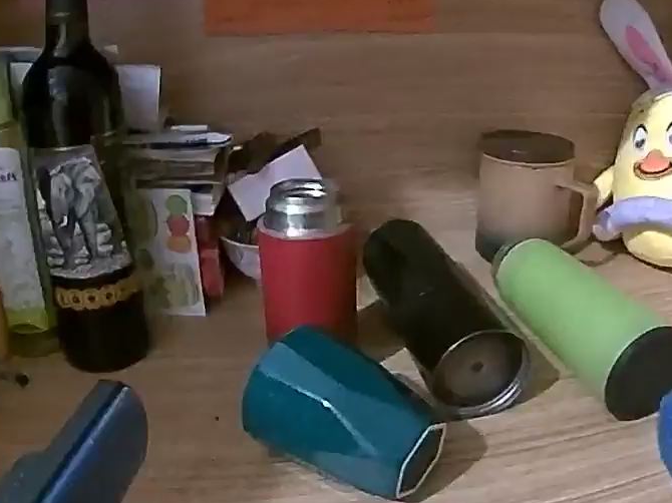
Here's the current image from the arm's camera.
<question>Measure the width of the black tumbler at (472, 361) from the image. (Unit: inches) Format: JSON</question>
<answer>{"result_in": 2.3}</answer>
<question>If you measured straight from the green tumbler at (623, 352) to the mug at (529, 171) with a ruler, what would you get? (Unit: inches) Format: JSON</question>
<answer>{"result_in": 9.0}</answer>
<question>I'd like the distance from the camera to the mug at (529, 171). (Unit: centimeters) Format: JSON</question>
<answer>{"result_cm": 53.2}</answer>
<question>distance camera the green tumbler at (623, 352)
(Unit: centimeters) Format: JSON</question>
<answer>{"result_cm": 33.4}</answer>
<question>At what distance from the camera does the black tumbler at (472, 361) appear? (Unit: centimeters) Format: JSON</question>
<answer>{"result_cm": 36.1}</answer>
